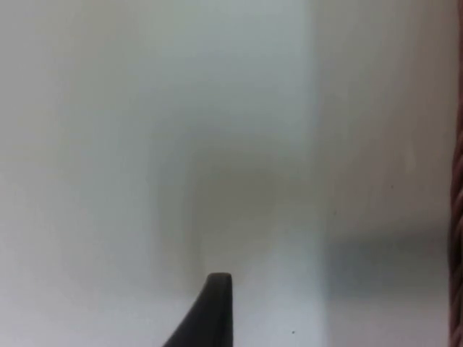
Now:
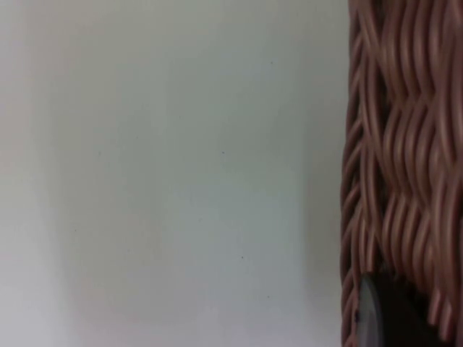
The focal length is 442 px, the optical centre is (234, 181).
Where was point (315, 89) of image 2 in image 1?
out of view
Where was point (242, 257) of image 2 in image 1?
out of view
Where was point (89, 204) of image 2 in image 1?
[313, 291]
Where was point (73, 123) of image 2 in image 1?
[298, 165]
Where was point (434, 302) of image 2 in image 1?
moved
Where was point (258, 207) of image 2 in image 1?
out of view
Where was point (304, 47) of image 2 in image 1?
out of view
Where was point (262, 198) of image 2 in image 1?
out of view
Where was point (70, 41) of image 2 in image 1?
[302, 28]
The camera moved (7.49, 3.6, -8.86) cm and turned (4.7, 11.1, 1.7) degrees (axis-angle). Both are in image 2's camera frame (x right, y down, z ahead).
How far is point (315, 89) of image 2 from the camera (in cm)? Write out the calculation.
Match in image 1: out of view, so can't triangulate
Depth ≈ 28.0 cm
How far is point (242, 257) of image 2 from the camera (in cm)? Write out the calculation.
Match in image 1: out of view, so can't triangulate
Depth ≈ 27.2 cm
